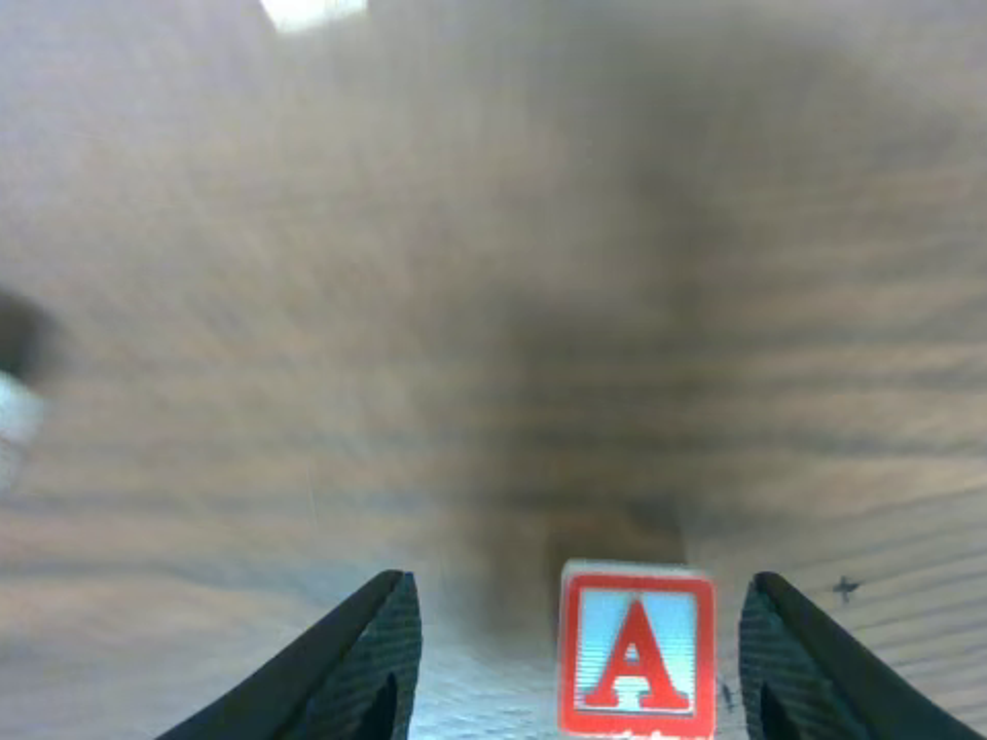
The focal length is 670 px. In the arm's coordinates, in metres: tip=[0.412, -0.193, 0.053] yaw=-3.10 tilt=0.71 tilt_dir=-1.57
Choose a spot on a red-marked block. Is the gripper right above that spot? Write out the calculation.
Red-marked block: at (636, 607)
Where the gripper would land: (562, 589)
Error right in the picture ≈ 0.014 m
Error up in the picture ≈ -0.004 m
Picture right, in the arm's axes = (cos(yaw), sin(yaw)) = (cos(-3.10), sin(-3.10)) = (-0.999, -0.042)
Picture up, in the arm's axes = (-sin(yaw), cos(yaw)) = (0.042, -0.999)
Move = error right × picture right + error up × picture up = 0.014 × (-0.999, -0.042) + (-0.004) × (0.042, -0.999) = (-0.014, 0.003) m
New position = tip + move = (0.412, -0.193) + (-0.014, 0.003) = (0.398, -0.190) m
Distance to move = √((-0.014)² + 0.003²) = 0.014 m
Lined up (within 0.02 m)? 0.014 < 0.02, so yes
